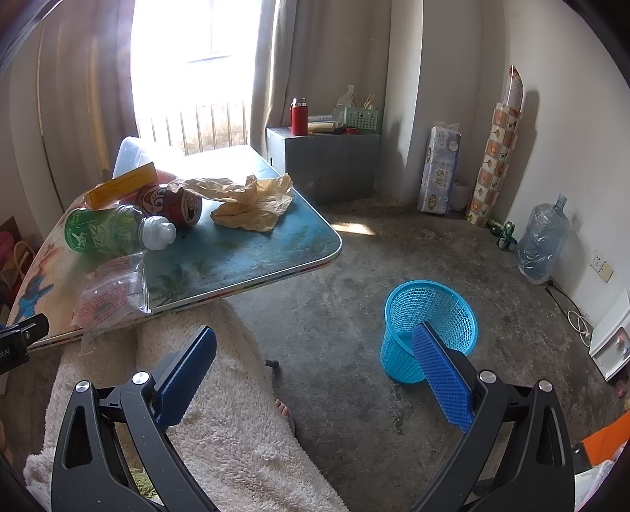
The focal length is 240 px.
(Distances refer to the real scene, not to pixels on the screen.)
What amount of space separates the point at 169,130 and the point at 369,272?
2159mm

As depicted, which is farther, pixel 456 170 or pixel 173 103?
pixel 173 103

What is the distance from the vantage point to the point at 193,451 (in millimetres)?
128

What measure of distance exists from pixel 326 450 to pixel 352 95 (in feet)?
5.157

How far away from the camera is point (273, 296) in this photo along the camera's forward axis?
849 millimetres

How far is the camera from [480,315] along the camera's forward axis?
0.775 metres

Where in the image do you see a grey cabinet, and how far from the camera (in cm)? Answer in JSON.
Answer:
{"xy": [326, 161], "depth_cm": 117.5}

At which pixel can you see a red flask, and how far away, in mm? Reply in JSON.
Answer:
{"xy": [299, 116], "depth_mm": 1007}

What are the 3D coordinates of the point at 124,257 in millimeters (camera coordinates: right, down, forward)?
(-220, -4, 221)

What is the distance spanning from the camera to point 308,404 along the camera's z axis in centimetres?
56.6

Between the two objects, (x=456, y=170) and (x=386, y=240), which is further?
(x=456, y=170)

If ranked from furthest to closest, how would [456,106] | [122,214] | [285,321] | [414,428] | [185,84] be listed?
[185,84] > [456,106] > [285,321] > [414,428] > [122,214]

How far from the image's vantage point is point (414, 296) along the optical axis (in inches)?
25.00

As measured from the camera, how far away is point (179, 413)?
0.066 m

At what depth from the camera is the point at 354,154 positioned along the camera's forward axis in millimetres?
1209

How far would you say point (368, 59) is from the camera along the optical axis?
1064mm

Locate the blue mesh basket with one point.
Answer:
(431, 315)

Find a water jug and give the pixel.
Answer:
(541, 240)

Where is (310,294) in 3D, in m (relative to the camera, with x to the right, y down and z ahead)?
(-0.008, 0.117, 0.863)

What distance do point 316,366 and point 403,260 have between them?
61.0cm

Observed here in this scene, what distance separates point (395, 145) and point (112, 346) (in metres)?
1.523
